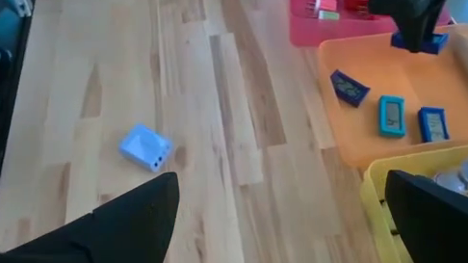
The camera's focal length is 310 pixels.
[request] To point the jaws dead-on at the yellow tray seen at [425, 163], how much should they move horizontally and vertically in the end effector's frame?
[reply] Right: 20.2 cm, down: 12.5 cm.
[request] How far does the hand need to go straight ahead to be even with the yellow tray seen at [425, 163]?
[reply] 26.1 cm.
